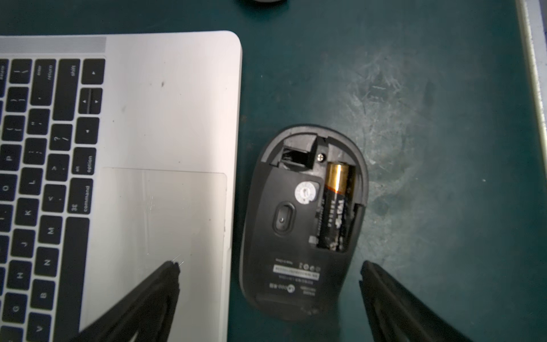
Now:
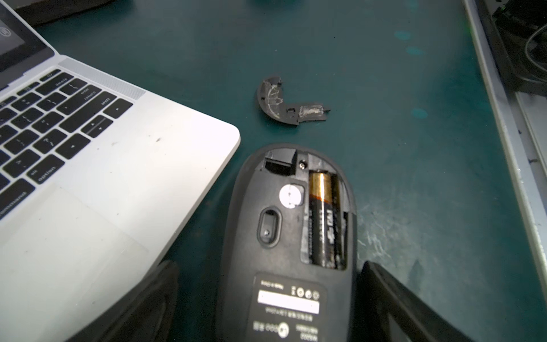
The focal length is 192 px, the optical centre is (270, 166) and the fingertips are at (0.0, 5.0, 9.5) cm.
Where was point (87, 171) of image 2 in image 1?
[121, 144]
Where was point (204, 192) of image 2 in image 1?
[237, 111]
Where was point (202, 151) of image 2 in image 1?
[212, 74]
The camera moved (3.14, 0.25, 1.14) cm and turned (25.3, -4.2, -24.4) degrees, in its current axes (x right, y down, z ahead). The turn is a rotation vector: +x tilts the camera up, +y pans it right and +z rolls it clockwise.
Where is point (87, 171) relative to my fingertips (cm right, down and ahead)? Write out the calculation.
Same point in image 1: (121, 144)
Lens distortion: small
Without the rotation = (121, 144) rotated by (-25.3, 4.2, 24.4) degrees = (148, 173)
Shift in x = 148 - 87 = 61 px
Pixels from centre = 148 - 270 = -122 px
Depth = (focal length * move right - pixels from centre * move ahead) / shift = (192 * 3.14 - (-122) * 1.14) / 61 = (602.88 - (-139.08)) / 61 = 741.96 / 61 = 12.2 cm
Right of the camera = (x - centre x) * depth / focal length = (87 - 270) * 12.2 / 192 = -11.6 cm
Down from the camera = (y - centre y) * depth / focal length = (171 - 166) * 12.2 / 192 = 0.3 cm
From the fingertips = (right, down, depth) - fingertips = (-11.6, 0.3, 12.2) - (0.0, 5.0, 9.5) = (-11.6, -4.7, 2.7) cm
Between the fingers? no
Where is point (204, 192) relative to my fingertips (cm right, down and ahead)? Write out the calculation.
Same point in image 1: (237, 111)
Lens distortion: small
Without the rotation = (237, 111) rotated by (-25.3, 4.2, 24.4) degrees = (259, 190)
Shift in x = 259 - 204 = 55 px
Pixels from centre = 259 - 270 = -11 px
Depth = (focal length * move right - pixels from centre * move ahead) / shift = (192 * 3.14 - (-11) * 1.14) / 55 = (602.88 - (-12.54)) / 55 = 615.42 / 55 = 11.2 cm
Right of the camera = (x - centre x) * depth / focal length = (204 - 270) * 11.2 / 192 = -3.8 cm
Down from the camera = (y - centre y) * depth / focal length = (192 - 166) * 11.2 / 192 = 1.5 cm
From the fingertips = (right, down, depth) - fingertips = (-3.8, 1.5, 11.2) - (0.0, 5.0, 9.5) = (-3.8, -3.5, 1.7) cm
Between the fingers? no
